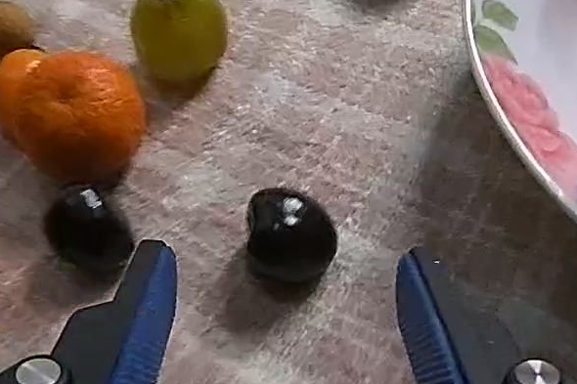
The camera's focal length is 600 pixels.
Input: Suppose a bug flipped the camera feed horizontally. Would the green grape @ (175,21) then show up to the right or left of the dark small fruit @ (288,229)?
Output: right
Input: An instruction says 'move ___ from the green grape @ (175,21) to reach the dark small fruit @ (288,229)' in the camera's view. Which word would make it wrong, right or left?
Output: left
